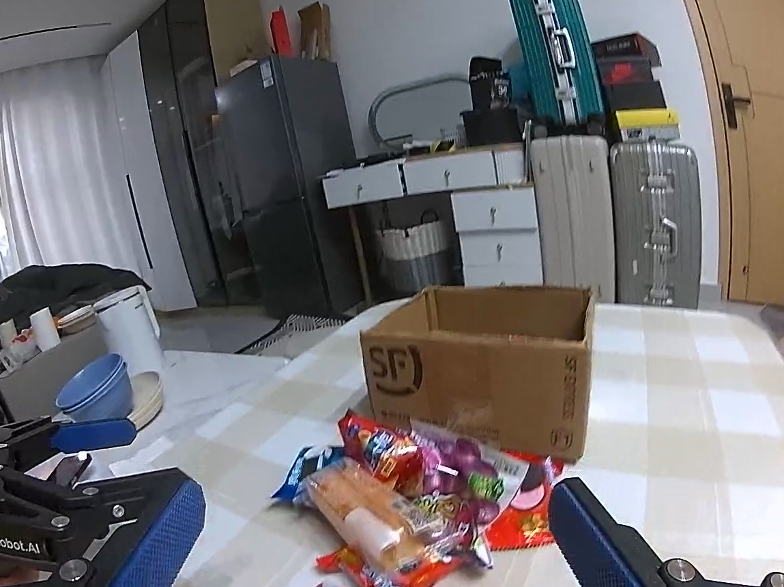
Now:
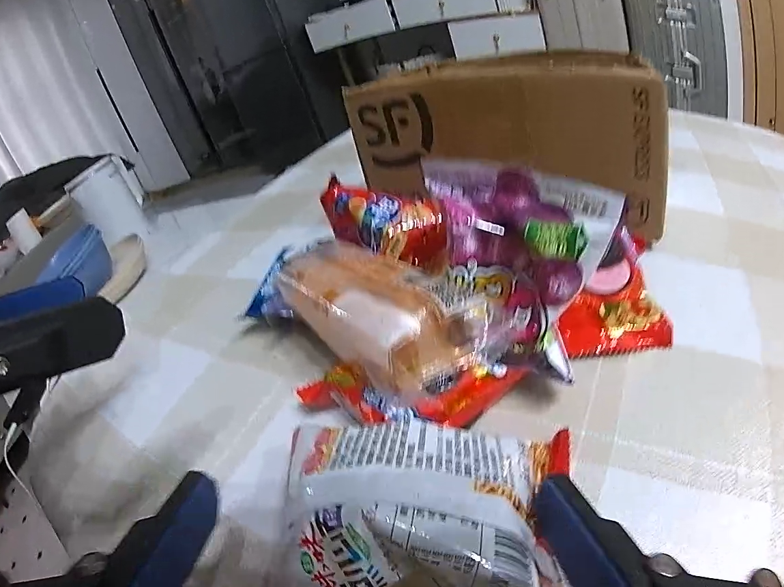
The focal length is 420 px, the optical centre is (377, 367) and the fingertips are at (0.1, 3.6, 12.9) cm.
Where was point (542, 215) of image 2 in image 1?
[480, 469]
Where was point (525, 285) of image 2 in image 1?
[467, 508]
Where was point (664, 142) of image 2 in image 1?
[586, 392]
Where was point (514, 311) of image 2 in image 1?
[458, 526]
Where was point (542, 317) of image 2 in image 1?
[474, 530]
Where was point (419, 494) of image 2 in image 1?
out of view
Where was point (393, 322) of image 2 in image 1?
[384, 534]
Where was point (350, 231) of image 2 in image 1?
[357, 453]
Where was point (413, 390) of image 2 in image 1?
[392, 570]
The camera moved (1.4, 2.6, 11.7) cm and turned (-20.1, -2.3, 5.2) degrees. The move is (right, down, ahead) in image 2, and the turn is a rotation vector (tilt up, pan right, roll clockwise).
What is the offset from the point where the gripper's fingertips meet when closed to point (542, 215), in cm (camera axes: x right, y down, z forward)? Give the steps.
Same point in image 1: (480, 469)
Lens distortion: too large to triangulate
Depth by eye ≈ 14.6 cm
Right of the camera ≈ 6.4 cm
Down from the camera ≈ -5.9 cm
Offset = (right, down, depth) - fingertips = (6.4, -5.9, 14.6) - (0.1, 3.6, 12.9) = (6.3, -9.5, 1.7) cm
Between the fingers? no
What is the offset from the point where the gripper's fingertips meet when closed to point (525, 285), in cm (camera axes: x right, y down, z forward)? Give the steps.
Same point in image 1: (467, 508)
Lens distortion: too large to triangulate
Depth by eye ≈ 15.5 cm
Right of the camera ≈ 5.8 cm
Down from the camera ≈ -3.2 cm
Offset = (right, down, depth) - fingertips = (5.8, -3.2, 15.5) - (0.1, 3.6, 12.9) = (5.7, -6.8, 2.6) cm
Between the fingers? no
